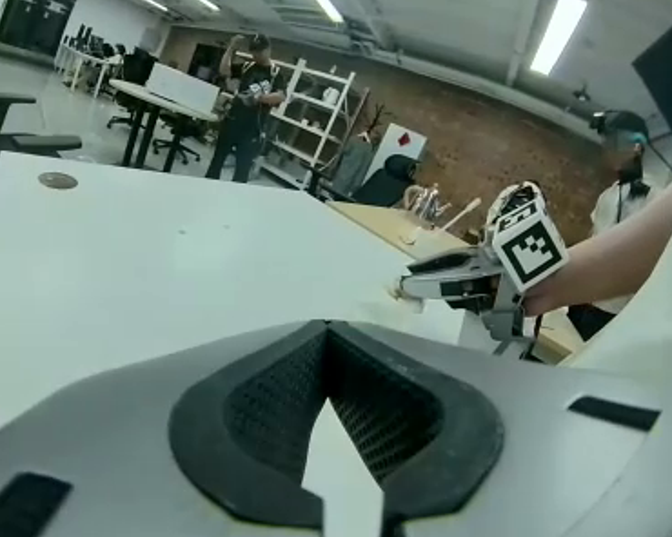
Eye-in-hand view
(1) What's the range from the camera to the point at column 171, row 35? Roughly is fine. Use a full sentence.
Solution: The camera sees the point at column 171, row 35 at a depth of 13 feet.
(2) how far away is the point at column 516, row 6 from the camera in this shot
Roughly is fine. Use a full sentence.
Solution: The point at column 516, row 6 has a depth from the camera of 5 feet.
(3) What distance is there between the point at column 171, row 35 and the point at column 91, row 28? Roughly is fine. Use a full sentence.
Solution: distance from the point at column 171, row 35 to the point at column 91, row 28 is roughly 6 feet
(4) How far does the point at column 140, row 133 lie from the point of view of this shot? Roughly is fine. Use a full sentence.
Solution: Looking through the camera, the point at column 140, row 133 is about 10 feet away.
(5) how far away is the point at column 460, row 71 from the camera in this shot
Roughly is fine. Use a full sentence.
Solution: The point at column 460, row 71 sits 9 feet from the camera.
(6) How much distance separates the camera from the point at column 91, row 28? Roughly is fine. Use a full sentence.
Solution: The estimated depth of the point at column 91, row 28 from the camera is 9 feet.
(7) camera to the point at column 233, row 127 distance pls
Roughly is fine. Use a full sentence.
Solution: In this image, the depth of the point at column 233, row 127 is roughly 7 feet.
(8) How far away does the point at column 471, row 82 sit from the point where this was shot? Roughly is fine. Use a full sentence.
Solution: The point at column 471, row 82 has a depth from the camera of 10 feet.
